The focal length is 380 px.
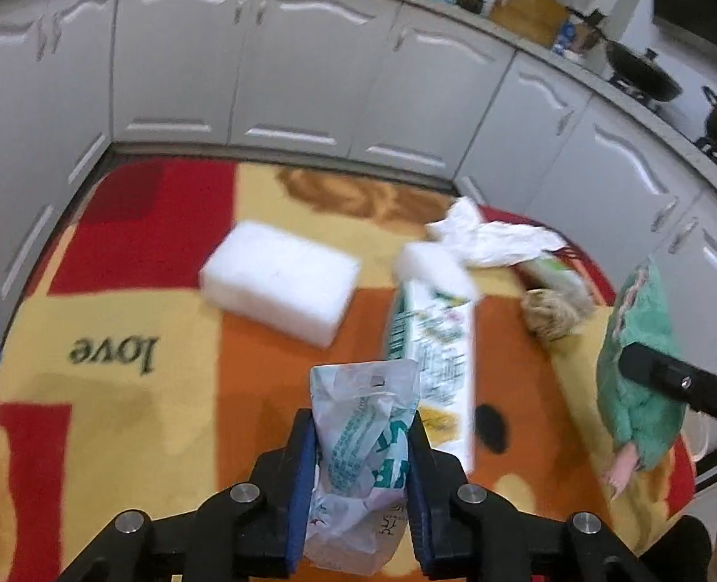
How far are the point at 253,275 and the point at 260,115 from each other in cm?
118.6

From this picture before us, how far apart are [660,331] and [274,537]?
216 millimetres

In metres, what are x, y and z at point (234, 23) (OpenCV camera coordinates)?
(-0.369, -0.831, 0.924)

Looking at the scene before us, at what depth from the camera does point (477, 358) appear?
0.261 metres

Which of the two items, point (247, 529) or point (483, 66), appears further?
point (483, 66)

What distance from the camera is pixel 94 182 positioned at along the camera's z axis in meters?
0.984

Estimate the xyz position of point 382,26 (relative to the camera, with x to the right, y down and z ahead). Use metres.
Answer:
(0.077, -0.858, 1.026)

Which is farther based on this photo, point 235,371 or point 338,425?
point 235,371

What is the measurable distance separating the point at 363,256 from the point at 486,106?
4.262 ft

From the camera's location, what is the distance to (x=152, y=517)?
135 mm

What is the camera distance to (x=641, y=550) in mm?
176

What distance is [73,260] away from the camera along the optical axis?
0.712 ft

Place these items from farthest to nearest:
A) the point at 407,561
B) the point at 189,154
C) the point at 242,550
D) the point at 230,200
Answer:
the point at 189,154
the point at 230,200
the point at 407,561
the point at 242,550

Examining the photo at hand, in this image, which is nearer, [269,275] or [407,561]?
[407,561]

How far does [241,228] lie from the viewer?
0.785ft

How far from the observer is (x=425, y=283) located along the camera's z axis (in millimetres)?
256

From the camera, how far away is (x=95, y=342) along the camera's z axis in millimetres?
184

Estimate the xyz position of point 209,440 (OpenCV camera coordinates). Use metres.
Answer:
(-0.074, 0.073, 0.171)

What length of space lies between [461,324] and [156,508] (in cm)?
19.3

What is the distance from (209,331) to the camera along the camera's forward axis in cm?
21.5

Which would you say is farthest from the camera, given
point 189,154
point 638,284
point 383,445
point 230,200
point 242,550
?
point 189,154

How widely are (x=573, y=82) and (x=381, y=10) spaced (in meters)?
0.620

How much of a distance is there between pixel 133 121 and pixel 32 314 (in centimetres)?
121.6
